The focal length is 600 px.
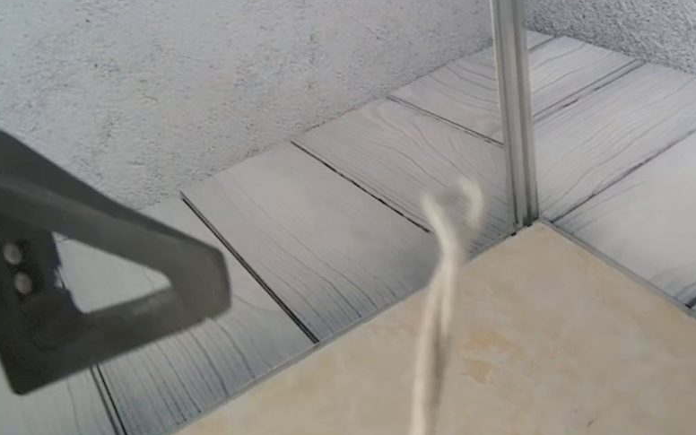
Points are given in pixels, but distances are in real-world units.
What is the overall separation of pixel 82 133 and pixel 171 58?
0.330 ft

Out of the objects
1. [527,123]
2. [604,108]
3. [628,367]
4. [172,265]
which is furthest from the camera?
[527,123]

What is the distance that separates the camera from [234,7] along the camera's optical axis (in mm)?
603

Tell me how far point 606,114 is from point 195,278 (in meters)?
0.591

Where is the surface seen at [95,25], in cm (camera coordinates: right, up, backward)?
(-21.3, 15.5, -56.4)

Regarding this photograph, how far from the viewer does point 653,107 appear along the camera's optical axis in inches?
22.88

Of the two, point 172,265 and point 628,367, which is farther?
point 628,367

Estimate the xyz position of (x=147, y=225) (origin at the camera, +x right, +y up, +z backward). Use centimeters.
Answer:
(-4.9, -0.2, -16.2)

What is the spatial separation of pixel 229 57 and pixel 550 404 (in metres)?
0.446

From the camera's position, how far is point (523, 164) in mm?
767

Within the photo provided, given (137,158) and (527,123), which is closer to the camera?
(137,158)

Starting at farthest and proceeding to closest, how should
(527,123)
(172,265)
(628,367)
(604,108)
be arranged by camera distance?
(527,123) > (604,108) > (628,367) > (172,265)

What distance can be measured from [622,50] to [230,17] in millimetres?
397

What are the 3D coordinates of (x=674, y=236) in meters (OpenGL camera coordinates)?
(0.351, -0.019, -0.599)

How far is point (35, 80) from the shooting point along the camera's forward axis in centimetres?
56.0

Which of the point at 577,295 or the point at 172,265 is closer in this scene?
the point at 172,265

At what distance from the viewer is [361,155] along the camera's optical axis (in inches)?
27.65

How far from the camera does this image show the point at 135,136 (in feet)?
2.009

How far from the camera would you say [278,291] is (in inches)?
27.86

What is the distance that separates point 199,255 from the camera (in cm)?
16.0

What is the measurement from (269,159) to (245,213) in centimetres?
6.1

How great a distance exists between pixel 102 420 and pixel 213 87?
34.1 cm

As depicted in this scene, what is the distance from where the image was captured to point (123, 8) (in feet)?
1.862
